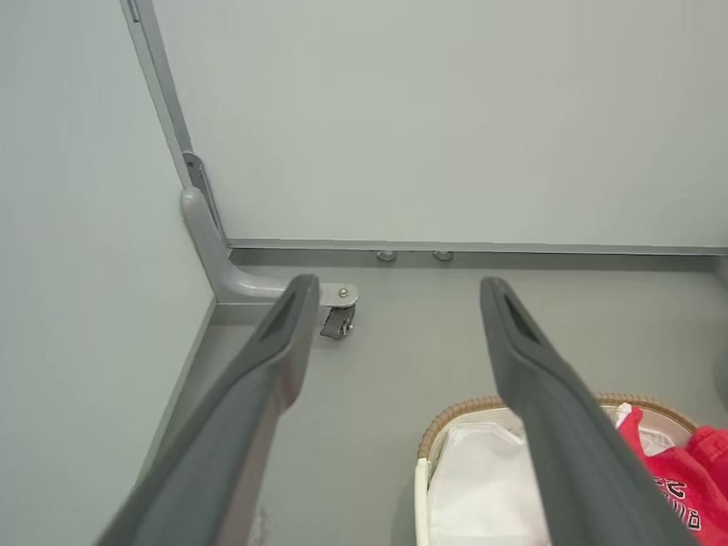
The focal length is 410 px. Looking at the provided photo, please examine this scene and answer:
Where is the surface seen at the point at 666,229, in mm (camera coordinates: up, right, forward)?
(75, 518, 654)

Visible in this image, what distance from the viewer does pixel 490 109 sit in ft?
1.737

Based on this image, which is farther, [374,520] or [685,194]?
[685,194]

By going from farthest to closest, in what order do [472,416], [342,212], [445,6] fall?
1. [342,212]
2. [445,6]
3. [472,416]

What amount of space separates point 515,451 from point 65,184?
472mm

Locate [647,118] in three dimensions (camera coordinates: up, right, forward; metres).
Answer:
(0.216, 0.394, 0.529)

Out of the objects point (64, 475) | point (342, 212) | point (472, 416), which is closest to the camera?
point (64, 475)

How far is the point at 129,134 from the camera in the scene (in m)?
0.382

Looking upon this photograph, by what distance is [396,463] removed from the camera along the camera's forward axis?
1.631 ft

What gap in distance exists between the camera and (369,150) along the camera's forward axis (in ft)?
1.883

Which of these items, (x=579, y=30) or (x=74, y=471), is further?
(x=579, y=30)

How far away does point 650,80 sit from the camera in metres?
0.495

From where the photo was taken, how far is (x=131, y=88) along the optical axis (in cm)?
38.0

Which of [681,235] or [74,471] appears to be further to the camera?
[681,235]

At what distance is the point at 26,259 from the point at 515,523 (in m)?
0.475

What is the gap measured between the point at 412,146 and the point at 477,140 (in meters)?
0.091

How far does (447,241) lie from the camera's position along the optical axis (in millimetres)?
683

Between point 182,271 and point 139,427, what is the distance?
175 mm

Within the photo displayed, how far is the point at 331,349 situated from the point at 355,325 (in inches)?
2.31

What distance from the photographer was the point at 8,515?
260mm

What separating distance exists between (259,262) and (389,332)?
0.284 m

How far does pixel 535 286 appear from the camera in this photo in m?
0.714

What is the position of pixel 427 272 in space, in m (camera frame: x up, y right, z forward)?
(0.001, 0.120, 0.744)
